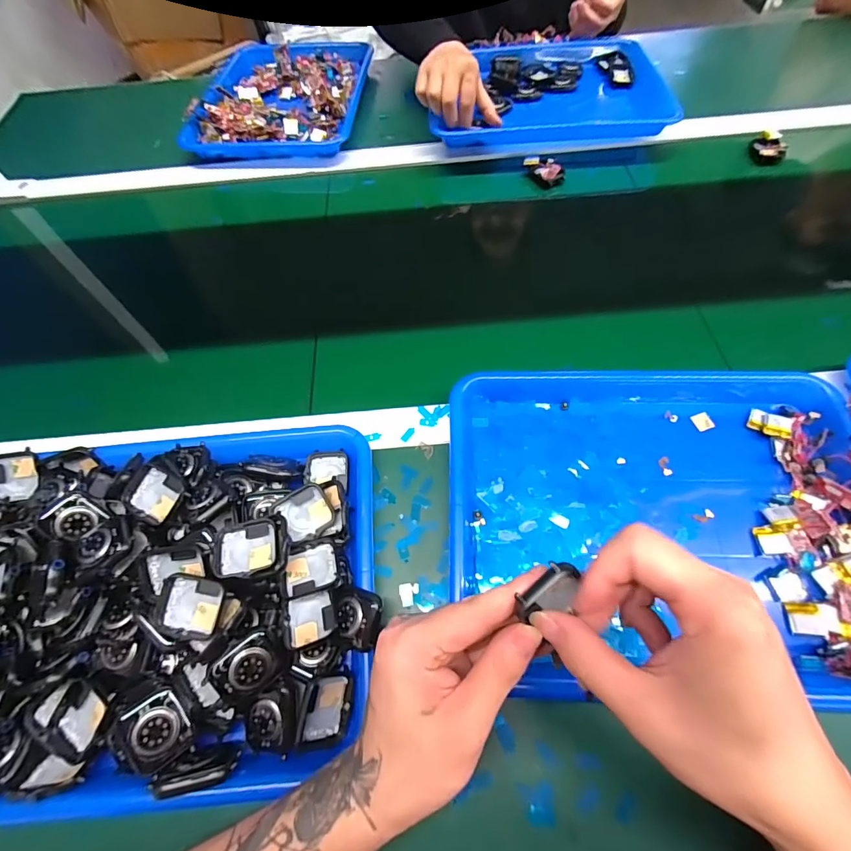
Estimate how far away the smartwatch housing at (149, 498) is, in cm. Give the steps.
Endpoints: (169, 469), (137, 518)
Real size ≈ 4.3 cm
Size in the image = √((169 − 137)² + (518 − 469)²) = 59 px
Focal length ≈ 420 px
Depth = focal length × real size / size in the image = 420 × 4.3 / 59 = 30.6 cm
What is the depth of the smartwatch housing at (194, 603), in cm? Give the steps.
Endpoints: (156, 607), (221, 607)
Real size ≈ 4.3 cm
Size in the image = 221 − 156 = 65 px
Depth = focal length × real size / size in the image = 420 × 4.3 / 65 = 27.8 cm
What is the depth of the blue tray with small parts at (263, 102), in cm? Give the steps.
Endpoints: (189, 106), (360, 101)
Real size ≈ 26.5 cm
Size in the image = √((360 − 189)² + (106 − 101)²) = 171 px
Depth = focal length × real size / size in the image = 420 × 26.5 / 171 = 65.1 cm
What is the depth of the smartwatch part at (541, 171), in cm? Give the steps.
Endpoints: (525, 173), (565, 173)
Real size ≈ 5.4 cm
Size in the image = 565 − 525 = 40 px
Depth = focal length × real size / size in the image = 420 × 5.4 / 40 = 56.7 cm
